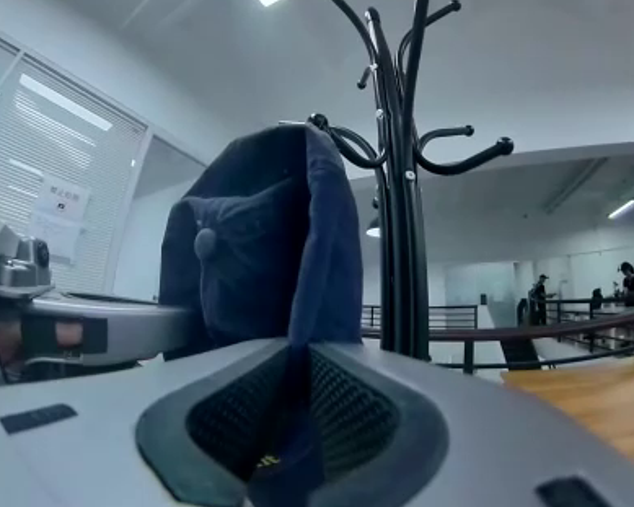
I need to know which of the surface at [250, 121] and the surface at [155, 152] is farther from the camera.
the surface at [250, 121]
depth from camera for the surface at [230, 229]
roughly 0.13 metres
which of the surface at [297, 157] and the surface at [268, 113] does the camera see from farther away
the surface at [268, 113]
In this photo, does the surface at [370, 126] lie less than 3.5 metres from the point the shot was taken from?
yes
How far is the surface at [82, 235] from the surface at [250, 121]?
roughly 2.06 metres
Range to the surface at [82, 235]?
roughly 1.13 metres
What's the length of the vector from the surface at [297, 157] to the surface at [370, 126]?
roughly 2.16 metres
